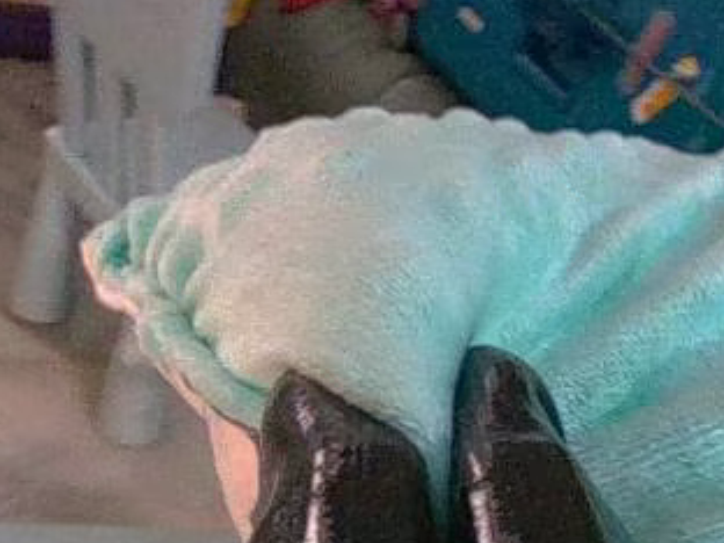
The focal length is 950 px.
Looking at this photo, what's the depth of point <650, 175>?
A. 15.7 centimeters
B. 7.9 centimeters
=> A.
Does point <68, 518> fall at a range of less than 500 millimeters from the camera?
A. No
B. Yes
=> A.
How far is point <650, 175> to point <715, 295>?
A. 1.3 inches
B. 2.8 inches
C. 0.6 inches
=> A.
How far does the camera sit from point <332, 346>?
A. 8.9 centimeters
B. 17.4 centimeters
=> A.
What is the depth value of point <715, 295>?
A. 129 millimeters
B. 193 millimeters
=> A.
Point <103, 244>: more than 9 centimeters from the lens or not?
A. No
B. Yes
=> B.
